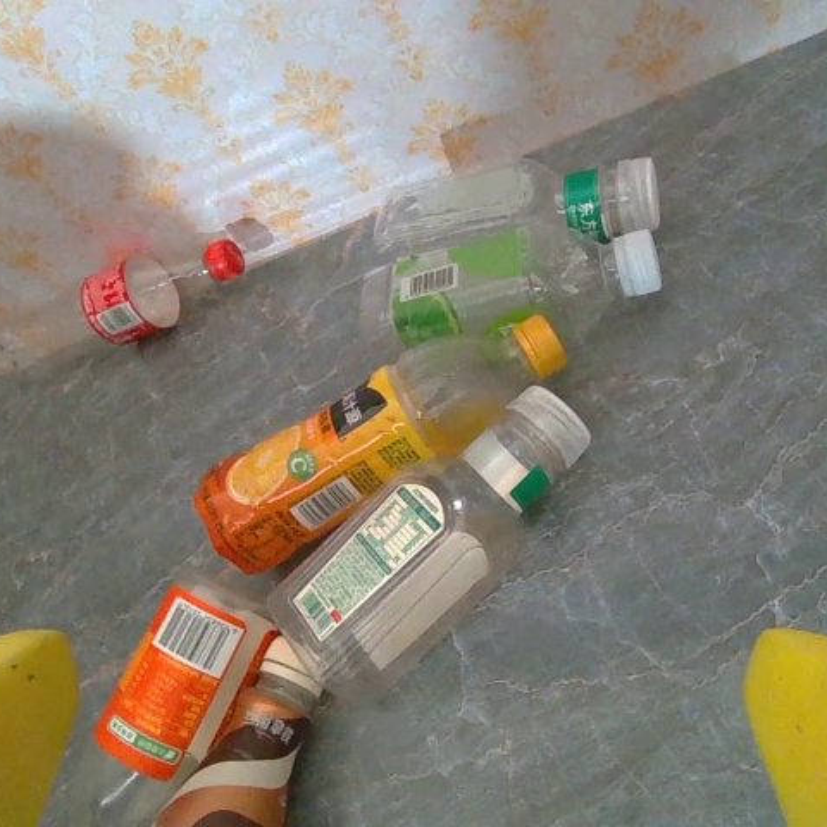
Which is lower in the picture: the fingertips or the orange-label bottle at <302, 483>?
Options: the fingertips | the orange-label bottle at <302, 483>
the fingertips
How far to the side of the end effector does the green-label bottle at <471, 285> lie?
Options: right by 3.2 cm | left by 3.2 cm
right by 3.2 cm
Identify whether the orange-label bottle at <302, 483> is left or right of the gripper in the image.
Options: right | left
left
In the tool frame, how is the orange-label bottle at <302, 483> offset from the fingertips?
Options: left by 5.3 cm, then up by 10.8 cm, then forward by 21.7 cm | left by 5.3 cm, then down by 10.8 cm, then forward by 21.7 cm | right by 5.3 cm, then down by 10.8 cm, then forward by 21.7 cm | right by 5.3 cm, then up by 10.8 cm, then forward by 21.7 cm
left by 5.3 cm, then down by 10.8 cm, then forward by 21.7 cm
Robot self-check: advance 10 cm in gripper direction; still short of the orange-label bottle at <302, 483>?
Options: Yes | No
Yes
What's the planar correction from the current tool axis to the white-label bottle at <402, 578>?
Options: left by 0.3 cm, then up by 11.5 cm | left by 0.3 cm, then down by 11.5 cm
left by 0.3 cm, then down by 11.5 cm
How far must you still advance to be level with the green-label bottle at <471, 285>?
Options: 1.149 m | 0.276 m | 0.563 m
0.276 m
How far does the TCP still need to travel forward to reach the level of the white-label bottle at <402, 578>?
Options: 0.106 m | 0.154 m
0.154 m
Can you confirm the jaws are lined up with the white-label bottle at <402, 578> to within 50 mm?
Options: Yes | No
No
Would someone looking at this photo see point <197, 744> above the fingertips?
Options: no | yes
no
